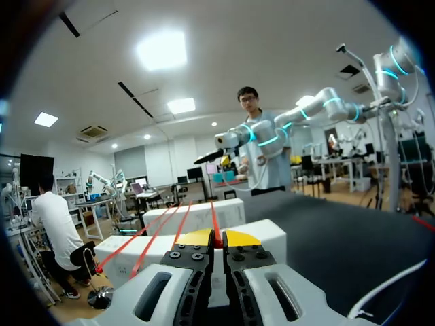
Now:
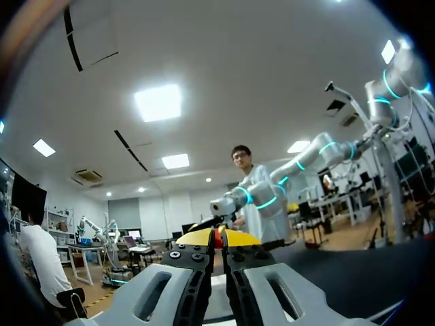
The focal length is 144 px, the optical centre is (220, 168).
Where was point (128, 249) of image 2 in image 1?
[135, 196]
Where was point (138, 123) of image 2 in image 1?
[141, 72]
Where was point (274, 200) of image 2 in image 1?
[275, 139]
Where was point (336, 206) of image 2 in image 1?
[338, 168]
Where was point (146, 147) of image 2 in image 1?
[151, 94]
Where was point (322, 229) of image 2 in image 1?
[321, 187]
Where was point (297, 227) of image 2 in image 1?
[298, 180]
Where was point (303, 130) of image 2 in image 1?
[313, 86]
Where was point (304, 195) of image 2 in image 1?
[308, 150]
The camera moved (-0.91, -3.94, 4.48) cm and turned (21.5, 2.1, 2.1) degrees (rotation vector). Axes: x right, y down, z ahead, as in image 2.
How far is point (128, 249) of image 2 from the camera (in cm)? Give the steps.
Match in image 1: (135, 196)
Lens distortion: too large to triangulate
Depth ≈ 169.0 cm
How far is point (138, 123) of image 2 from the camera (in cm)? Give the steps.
Match in image 1: (141, 72)
Lens distortion: too large to triangulate
Depth ≈ 194.1 cm
